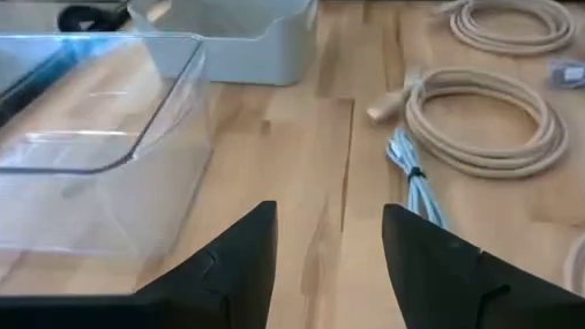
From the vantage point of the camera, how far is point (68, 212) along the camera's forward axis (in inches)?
11.44

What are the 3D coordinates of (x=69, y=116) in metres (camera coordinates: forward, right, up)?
(0.399, -0.239, 0.052)

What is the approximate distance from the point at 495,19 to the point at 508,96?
19.8 cm

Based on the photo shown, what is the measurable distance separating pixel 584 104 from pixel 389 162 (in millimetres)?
216

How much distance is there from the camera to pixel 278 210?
11.61 inches

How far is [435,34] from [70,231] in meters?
0.466

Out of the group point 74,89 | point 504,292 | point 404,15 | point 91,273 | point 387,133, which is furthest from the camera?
point 404,15

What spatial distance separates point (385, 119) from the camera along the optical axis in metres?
0.363

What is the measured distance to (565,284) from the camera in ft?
0.778

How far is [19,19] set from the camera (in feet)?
8.784

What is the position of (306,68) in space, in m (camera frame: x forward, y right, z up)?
(0.431, 0.016, 0.111)

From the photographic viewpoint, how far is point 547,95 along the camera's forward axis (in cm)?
37.6

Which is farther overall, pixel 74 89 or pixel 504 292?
pixel 74 89

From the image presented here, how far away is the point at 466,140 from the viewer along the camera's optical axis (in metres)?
0.336

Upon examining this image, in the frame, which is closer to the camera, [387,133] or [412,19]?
[387,133]

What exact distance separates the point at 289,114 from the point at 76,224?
0.683 feet

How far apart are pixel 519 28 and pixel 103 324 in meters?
0.583

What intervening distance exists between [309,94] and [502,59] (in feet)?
0.769

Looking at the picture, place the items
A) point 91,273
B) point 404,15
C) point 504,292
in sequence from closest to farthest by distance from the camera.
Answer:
1. point 504,292
2. point 91,273
3. point 404,15

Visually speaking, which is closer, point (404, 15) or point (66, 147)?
point (66, 147)

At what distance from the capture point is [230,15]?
0.501 meters

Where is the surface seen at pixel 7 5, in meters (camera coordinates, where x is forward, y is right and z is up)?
(2.881, -2.231, 1.248)

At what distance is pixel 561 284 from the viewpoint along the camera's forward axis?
239mm
